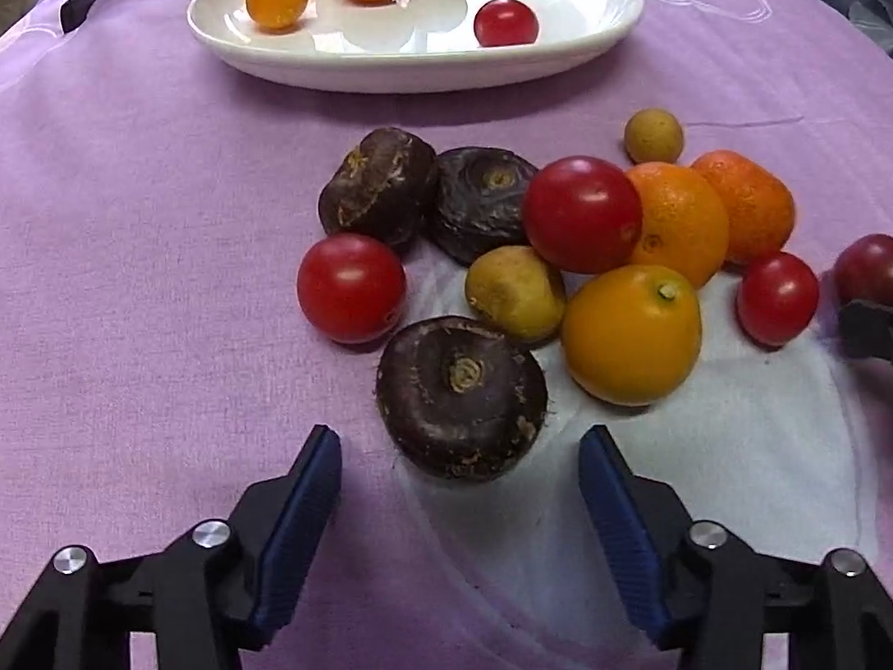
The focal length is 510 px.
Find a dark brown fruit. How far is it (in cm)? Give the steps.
Pixel: (463, 399)
Edge pixels: (380, 363), (536, 435)
Size in pixels = √((536 - 380)² + (435 - 363)²) = 172 px
Physical size ≈ 4.0 cm
Distance from the camera = focal length × physical size / size in pixels = 510 × 4.0 / 172 = 11.9 cm
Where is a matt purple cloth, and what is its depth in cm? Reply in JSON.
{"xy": [66, 339], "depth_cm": 13.6}
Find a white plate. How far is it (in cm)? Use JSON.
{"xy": [376, 43], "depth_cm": 23.1}
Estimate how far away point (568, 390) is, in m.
0.136
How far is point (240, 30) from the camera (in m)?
0.235
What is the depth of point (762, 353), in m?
0.145
